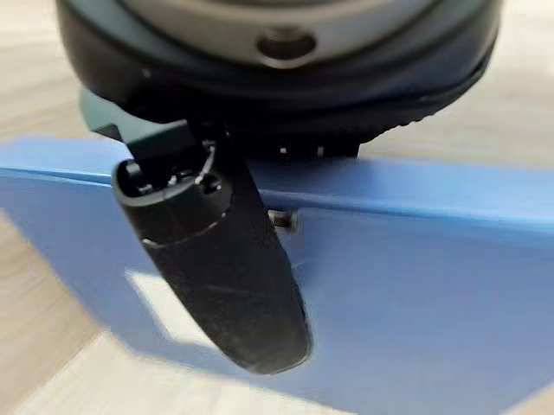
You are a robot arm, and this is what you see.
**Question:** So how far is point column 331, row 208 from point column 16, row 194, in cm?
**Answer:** Approx. 14.2 cm

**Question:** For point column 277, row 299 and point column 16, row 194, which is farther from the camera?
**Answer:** Point column 16, row 194

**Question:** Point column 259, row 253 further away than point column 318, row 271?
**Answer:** No

